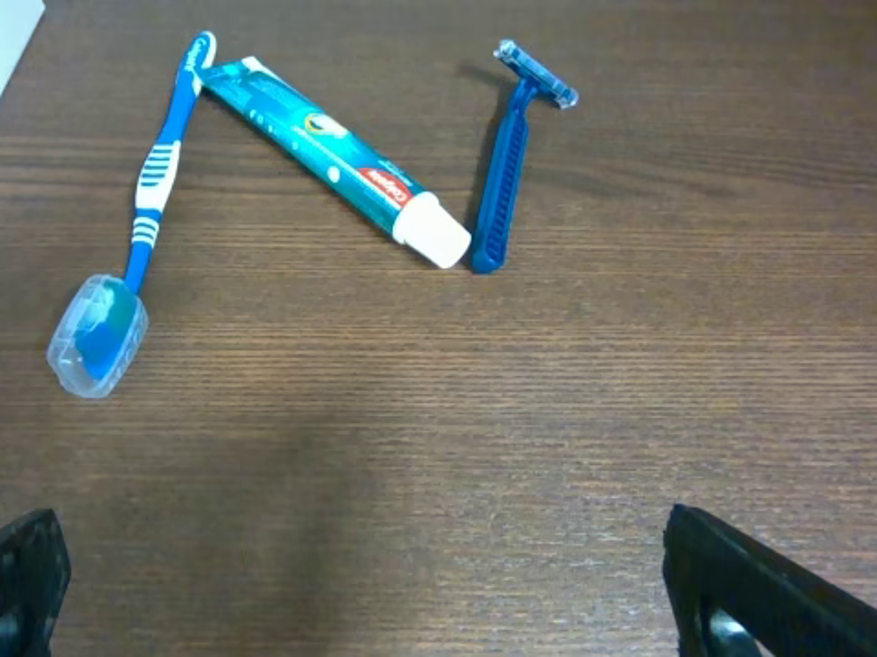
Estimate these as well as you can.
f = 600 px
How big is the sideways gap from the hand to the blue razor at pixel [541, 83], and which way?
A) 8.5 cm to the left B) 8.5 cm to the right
B) 8.5 cm to the right
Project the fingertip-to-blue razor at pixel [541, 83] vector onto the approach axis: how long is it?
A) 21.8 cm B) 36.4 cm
A) 21.8 cm
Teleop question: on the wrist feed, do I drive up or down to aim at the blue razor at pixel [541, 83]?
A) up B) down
A) up
